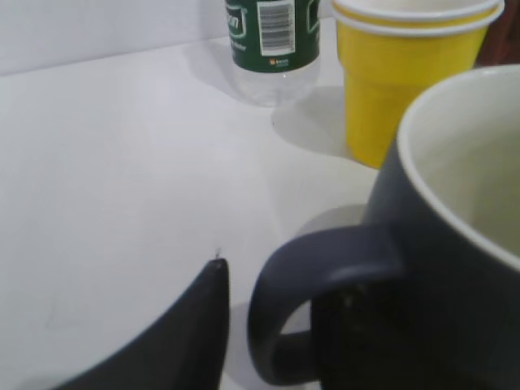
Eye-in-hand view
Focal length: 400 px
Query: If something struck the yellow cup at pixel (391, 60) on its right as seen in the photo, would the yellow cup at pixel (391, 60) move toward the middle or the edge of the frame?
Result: the middle
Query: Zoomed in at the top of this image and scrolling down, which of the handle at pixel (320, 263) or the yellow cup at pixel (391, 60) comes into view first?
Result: the yellow cup
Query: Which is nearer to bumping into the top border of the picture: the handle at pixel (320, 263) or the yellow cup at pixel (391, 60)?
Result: the yellow cup
